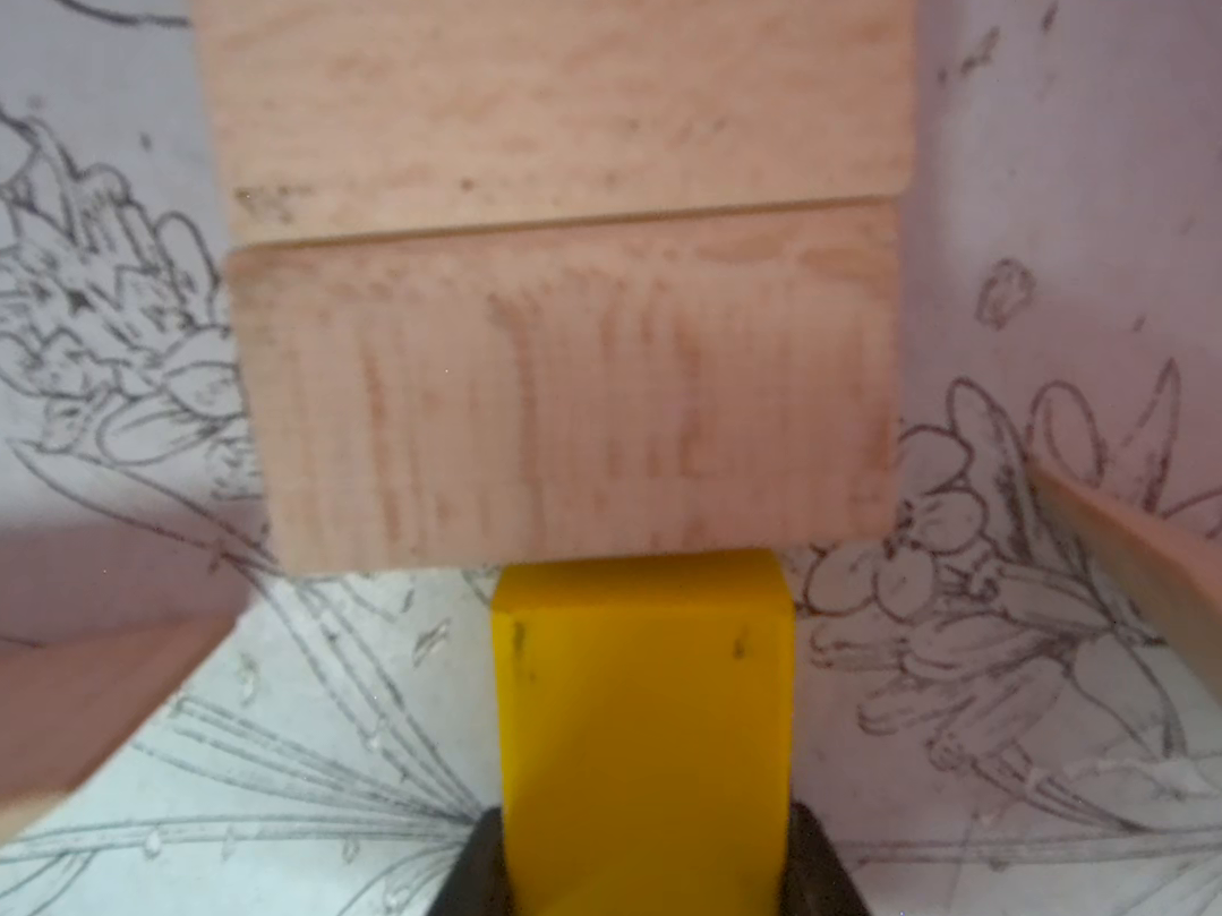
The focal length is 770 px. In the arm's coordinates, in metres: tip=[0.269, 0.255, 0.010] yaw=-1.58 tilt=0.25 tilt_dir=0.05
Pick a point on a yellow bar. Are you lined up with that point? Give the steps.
Yellow bar: pixel (641, 692)
Where the gripper would land: (649, 852)
Error right in the image ~ -0.001 m
Error up in the image ~ 0.029 m
Image right, in the arm's axes = (cos(yaw), sin(yaw)) = (cos(-1.58), sin(-1.58)) = (-0.009, -1.000)
Image up, in the arm's axes = (-sin(yaw), cos(yaw)) = (1.000, -0.009)
Move = error right * image right + error up * image up = -0.001 * (-0.009, -1.000) + 0.029 * (1.000, -0.009) = (0.029, 0.001) m
Goal = tip + move = (0.269, 0.255) + (0.029, 0.001) = (0.298, 0.256) m
Length of the move = sqrt(0.029**2 + 0.001**2) = 0.029 m
Lined up (within 0.02 m)? 0.029 >= 0.02, so no
